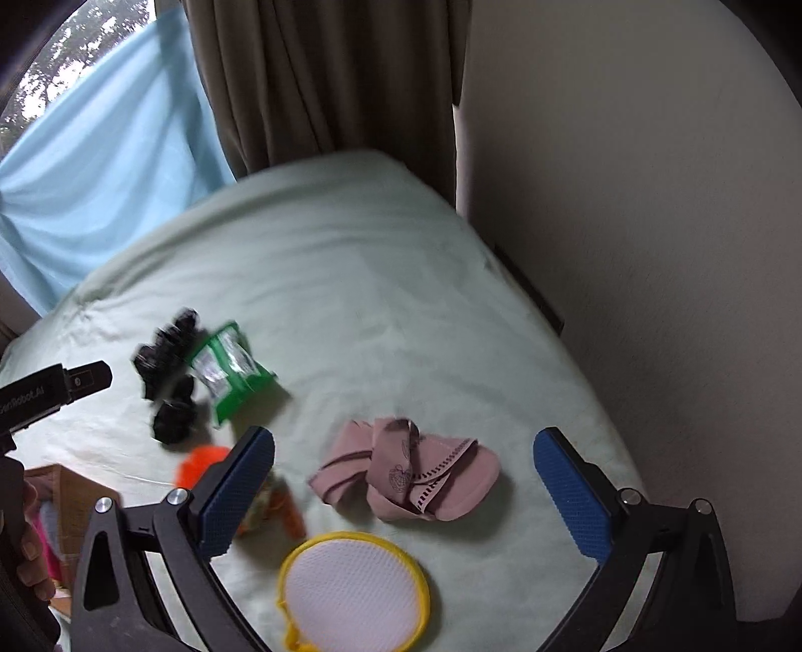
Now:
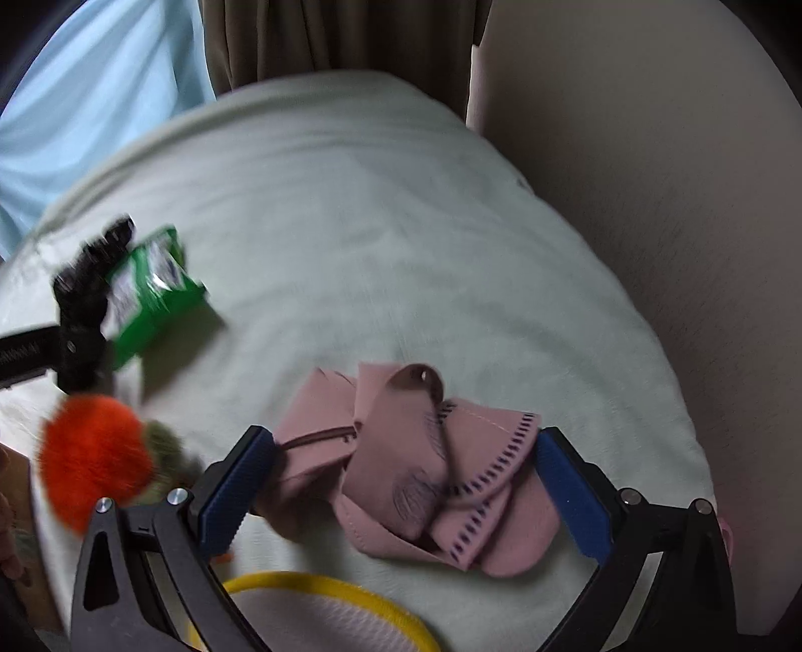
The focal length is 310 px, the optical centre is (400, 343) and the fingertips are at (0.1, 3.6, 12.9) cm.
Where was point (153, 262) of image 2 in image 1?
[231, 354]
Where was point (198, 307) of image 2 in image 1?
[272, 386]
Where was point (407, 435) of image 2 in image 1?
[393, 451]
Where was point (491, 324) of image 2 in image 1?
[454, 386]
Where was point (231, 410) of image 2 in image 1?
[302, 448]
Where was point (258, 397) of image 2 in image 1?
[318, 439]
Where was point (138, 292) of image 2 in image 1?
[227, 377]
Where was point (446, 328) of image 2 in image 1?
[426, 392]
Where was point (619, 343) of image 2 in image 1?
[548, 391]
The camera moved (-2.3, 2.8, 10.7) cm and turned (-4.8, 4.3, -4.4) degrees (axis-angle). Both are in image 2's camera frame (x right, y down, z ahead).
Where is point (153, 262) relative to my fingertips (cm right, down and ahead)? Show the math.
Match in image 1: (231, 354)
Lens distortion: too large to triangulate
Depth: about 15.0 cm
Right of the camera: about -16.3 cm
Down from the camera: about -5.3 cm
From the fingertips = (right, down, depth) - fingertips = (-16.3, -5.3, 15.0) - (0.1, 3.6, 12.9) = (-16.4, -8.9, 2.1) cm
Between the fingers? no
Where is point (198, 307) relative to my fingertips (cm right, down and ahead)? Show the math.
Match in image 1: (272, 386)
Lens distortion: too large to triangulate
Depth: about 16.5 cm
Right of the camera: about -12.8 cm
Down from the camera: about -2.3 cm
From the fingertips = (right, down, depth) - fingertips = (-12.8, -2.3, 16.5) - (0.1, 3.6, 12.9) = (-12.9, -5.9, 3.6) cm
Between the fingers? no
